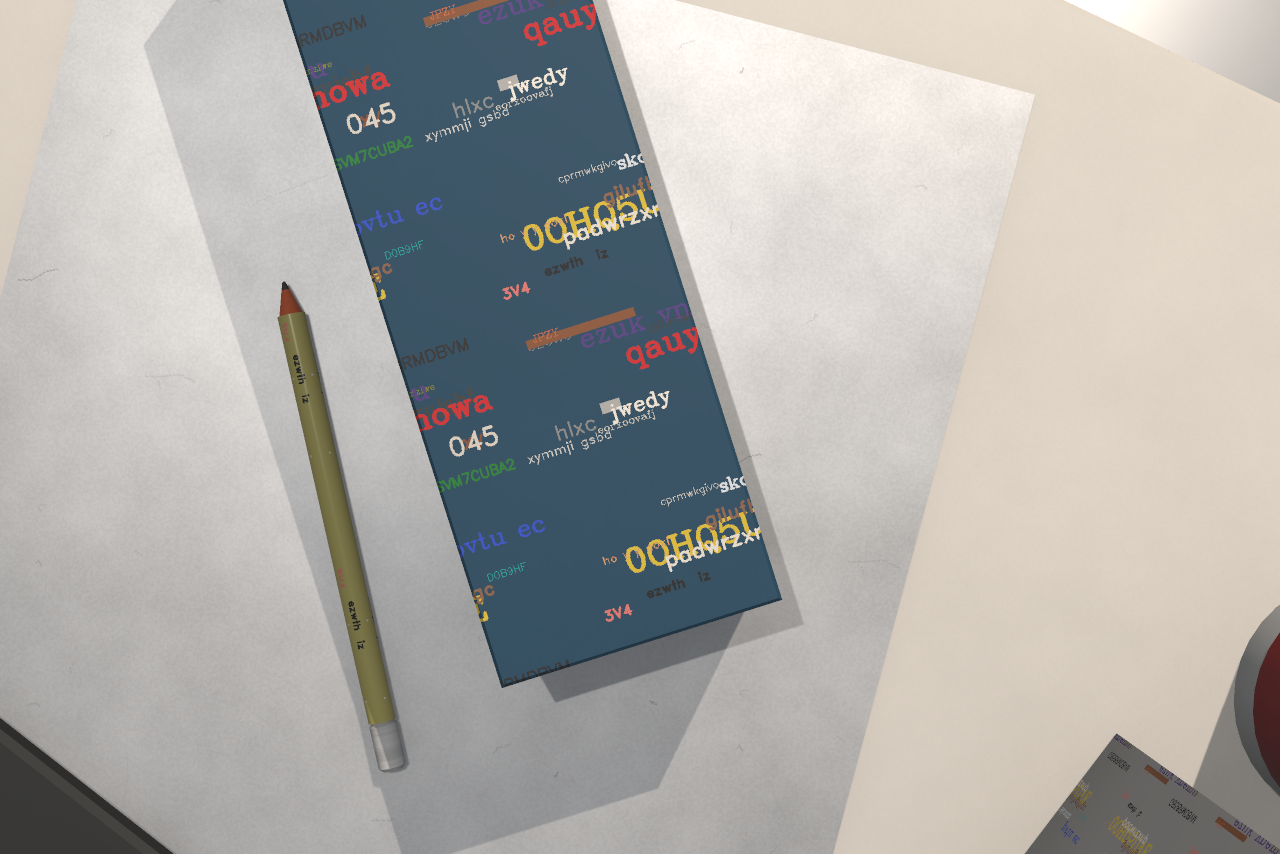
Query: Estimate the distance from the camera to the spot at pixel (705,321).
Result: 45.6 centimeters.
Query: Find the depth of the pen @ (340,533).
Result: 45.0 centimeters.
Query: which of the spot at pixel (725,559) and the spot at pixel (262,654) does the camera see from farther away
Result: The spot at pixel (262,654).
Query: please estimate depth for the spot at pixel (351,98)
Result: 39.0 centimeters.
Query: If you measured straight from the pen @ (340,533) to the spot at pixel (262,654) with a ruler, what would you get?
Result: 4.1 centimeters.
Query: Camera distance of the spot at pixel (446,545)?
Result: 45.8 centimeters.
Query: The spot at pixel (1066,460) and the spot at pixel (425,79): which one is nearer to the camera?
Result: The spot at pixel (425,79).
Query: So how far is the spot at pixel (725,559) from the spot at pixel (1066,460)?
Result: 12.0 centimeters.
